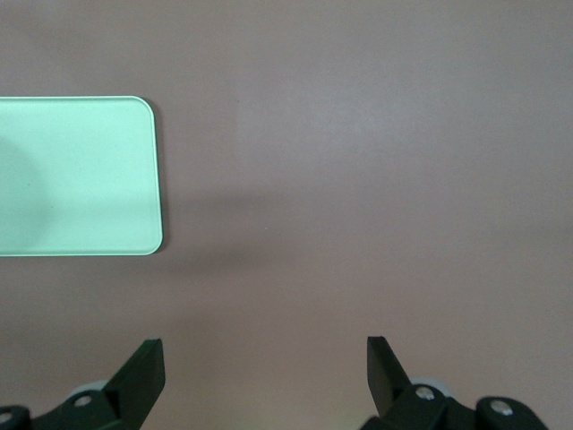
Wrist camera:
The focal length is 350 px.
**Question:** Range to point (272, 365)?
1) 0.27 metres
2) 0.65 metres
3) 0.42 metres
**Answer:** 2) 0.65 metres

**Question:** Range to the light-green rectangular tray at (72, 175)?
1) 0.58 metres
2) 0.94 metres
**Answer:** 1) 0.58 metres

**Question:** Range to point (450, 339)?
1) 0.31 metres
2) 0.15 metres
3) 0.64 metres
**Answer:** 3) 0.64 metres

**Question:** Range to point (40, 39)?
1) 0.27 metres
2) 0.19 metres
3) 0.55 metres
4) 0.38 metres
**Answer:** 3) 0.55 metres

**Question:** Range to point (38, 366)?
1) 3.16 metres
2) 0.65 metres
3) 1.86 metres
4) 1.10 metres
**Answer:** 2) 0.65 metres

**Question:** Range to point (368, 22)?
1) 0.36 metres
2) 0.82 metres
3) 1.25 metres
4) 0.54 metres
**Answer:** 4) 0.54 metres

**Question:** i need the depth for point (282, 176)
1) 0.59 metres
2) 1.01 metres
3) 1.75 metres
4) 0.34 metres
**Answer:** 1) 0.59 metres

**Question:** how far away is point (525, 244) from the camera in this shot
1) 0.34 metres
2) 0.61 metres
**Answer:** 2) 0.61 metres

